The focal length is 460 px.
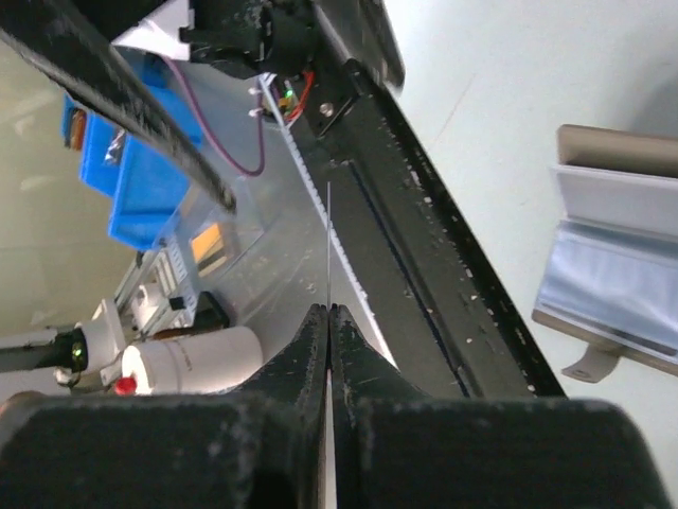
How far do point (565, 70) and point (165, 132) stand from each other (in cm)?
30.6

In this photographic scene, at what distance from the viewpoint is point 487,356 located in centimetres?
38.7

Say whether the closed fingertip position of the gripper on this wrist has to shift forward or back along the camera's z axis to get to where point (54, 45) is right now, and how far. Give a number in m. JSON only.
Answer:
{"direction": "back", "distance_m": 0.041}

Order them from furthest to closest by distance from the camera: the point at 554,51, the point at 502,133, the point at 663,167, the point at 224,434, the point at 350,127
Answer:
the point at 350,127, the point at 502,133, the point at 554,51, the point at 663,167, the point at 224,434

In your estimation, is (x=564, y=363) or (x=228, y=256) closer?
(x=564, y=363)

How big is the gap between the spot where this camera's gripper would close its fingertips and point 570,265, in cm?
24.0

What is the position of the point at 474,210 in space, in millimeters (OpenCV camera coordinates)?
(113, -37, 386)

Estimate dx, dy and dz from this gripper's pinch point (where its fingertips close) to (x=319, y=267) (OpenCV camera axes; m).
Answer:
(-0.020, -0.003, 0.378)

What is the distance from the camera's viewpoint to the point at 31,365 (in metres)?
0.881

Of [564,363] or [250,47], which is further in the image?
[250,47]

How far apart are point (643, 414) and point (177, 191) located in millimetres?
657

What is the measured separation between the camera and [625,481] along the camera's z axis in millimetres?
31

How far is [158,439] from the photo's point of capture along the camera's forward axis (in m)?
0.032

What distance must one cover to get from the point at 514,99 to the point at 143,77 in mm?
614

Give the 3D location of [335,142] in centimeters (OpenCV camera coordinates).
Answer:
(-0.4, -12.1, 49.3)

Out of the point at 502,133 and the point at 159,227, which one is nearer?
the point at 502,133

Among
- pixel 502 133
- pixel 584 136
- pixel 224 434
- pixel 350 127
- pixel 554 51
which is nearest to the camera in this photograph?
pixel 224 434

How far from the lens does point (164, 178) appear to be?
2.268 ft

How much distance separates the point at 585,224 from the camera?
317mm

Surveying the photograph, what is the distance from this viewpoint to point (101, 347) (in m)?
0.936

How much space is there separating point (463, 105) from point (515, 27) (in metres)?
0.068

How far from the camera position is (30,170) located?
138.7 cm

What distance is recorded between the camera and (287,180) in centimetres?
55.6

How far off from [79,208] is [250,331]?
1.236 metres

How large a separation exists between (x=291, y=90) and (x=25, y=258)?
4.863ft

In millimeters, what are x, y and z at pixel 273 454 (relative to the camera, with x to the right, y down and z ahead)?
(-5, 16, 36)

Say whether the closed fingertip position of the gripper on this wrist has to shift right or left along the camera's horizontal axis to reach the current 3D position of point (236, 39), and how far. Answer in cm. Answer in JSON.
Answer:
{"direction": "left", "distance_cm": 9.2}
